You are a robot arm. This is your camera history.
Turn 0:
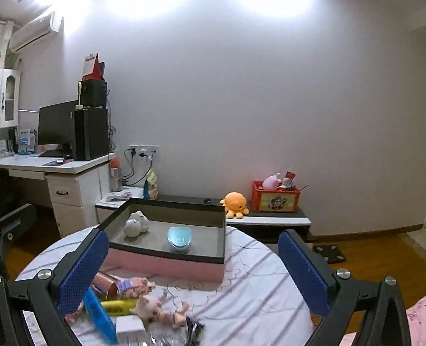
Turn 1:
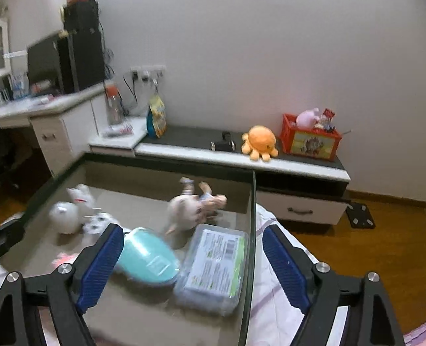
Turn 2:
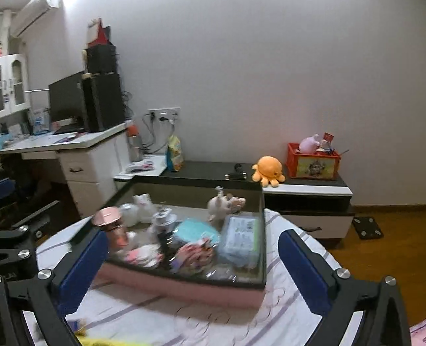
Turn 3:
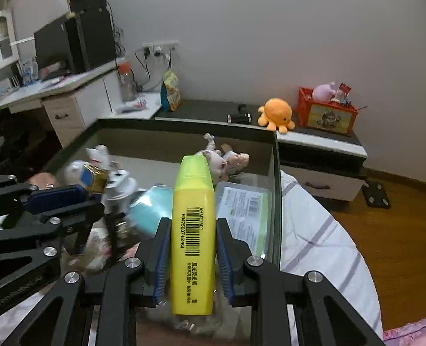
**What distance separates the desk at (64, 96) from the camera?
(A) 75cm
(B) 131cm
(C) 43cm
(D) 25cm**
(A)

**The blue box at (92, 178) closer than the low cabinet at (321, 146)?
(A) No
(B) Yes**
(B)

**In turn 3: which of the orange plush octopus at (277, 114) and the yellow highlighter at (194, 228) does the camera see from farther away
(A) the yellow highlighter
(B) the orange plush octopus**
(B)

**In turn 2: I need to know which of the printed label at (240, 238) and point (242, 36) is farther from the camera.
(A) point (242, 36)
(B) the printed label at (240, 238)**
(A)

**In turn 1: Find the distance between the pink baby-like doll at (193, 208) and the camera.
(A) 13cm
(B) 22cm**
(B)

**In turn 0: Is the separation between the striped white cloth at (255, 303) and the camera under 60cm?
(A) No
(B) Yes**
(B)

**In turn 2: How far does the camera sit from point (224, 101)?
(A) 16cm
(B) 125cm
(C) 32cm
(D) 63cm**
(B)

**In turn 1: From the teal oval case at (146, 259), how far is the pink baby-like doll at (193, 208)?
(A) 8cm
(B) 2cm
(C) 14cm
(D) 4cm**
(A)

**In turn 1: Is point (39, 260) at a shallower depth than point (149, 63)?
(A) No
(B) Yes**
(B)

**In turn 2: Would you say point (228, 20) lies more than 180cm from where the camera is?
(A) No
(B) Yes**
(A)

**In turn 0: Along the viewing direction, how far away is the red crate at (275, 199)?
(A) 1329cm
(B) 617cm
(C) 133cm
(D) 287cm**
(C)

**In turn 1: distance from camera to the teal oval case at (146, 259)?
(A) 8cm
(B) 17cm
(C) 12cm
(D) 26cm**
(B)

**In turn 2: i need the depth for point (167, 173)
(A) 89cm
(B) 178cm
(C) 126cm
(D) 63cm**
(C)

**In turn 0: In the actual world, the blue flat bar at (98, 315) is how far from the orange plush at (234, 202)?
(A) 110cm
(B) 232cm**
(A)

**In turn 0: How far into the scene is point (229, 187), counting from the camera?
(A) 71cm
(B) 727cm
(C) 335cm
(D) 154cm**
(D)

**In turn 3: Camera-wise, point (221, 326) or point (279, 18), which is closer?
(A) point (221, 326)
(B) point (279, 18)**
(A)

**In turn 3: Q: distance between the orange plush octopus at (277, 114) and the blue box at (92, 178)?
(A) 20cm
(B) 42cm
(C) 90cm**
(C)

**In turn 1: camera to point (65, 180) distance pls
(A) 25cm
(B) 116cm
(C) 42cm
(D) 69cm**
(A)

